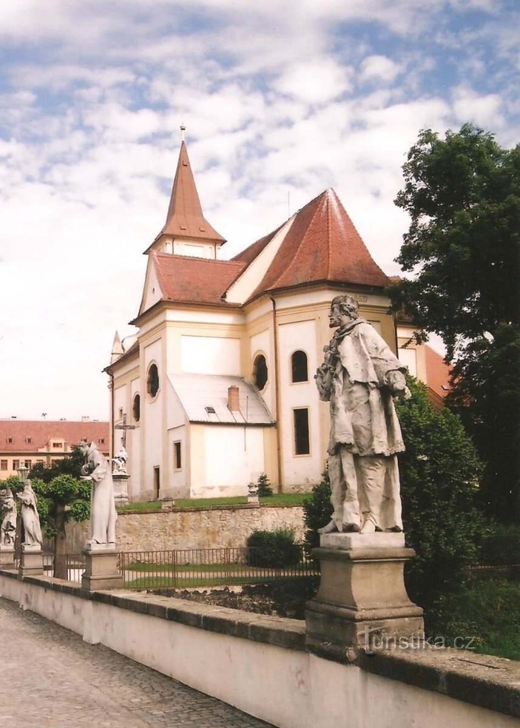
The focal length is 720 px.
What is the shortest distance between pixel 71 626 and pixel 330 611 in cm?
799

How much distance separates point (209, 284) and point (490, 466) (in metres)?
18.6

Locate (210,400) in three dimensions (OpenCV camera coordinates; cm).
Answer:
(-234, 175, 3453)

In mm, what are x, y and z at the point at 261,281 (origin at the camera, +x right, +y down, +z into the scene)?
(96, -4357, 38094)

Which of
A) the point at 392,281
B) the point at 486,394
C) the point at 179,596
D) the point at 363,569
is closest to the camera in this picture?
the point at 363,569

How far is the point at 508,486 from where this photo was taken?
25281 millimetres

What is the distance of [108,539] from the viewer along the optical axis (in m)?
11.0

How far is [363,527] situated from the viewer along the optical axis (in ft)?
16.1

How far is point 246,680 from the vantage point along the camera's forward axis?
608cm

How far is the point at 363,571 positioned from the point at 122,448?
34.6 meters

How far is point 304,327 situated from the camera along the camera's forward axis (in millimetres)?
33469

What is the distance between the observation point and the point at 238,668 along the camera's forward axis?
6246 mm

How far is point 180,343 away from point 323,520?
54.6ft

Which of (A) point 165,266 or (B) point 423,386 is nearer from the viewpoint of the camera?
(B) point 423,386

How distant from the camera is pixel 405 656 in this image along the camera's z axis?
423 cm

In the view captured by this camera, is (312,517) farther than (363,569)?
Yes

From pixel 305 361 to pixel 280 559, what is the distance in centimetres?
1069

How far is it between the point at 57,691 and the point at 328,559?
12.6ft

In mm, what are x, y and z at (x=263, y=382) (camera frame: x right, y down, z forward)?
(179, 911, 35625)

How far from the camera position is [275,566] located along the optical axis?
79.9 ft

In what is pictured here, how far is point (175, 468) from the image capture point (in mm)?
34062

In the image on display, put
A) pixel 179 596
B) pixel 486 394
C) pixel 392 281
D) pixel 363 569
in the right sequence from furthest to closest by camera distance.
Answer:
1. pixel 392 281
2. pixel 486 394
3. pixel 179 596
4. pixel 363 569
